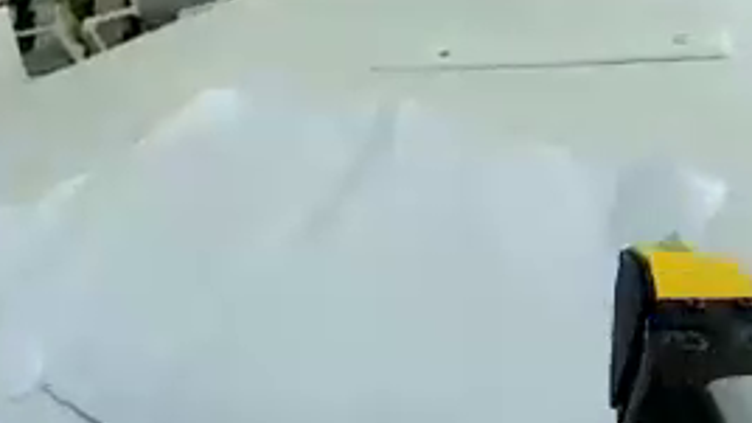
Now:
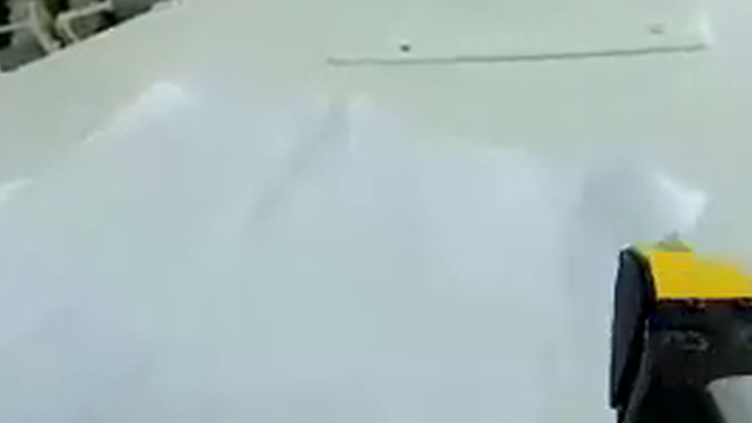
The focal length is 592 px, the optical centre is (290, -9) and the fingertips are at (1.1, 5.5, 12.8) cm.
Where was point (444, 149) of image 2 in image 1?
[489, 149]
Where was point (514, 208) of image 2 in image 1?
[557, 203]
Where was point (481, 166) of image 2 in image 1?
[524, 164]
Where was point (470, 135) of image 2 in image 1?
[512, 136]
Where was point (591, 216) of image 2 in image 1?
[623, 213]
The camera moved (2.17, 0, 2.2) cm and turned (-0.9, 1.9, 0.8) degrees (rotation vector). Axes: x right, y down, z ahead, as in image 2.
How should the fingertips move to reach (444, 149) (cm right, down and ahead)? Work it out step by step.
Same point in image 1: (489, 149)
Lens distortion: too large to triangulate
Depth by eye ≈ 29.6 cm
Right of the camera ≈ 8.1 cm
Down from the camera ≈ 8.4 cm
Offset = (right, down, depth) - fingertips = (8.1, 8.4, 29.6) - (1.1, 5.5, 12.8) = (7.0, 2.9, 16.8) cm
Between the fingers? no
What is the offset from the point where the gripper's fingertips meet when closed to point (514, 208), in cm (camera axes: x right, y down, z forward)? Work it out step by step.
Same point in image 1: (557, 203)
Lens distortion: too large to triangulate
Depth by eye ≈ 22.7 cm
Right of the camera ≈ 9.6 cm
Down from the camera ≈ 9.3 cm
Offset = (right, down, depth) - fingertips = (9.6, 9.3, 22.7) - (1.1, 5.5, 12.8) = (8.5, 3.8, 9.9) cm
Between the fingers? no
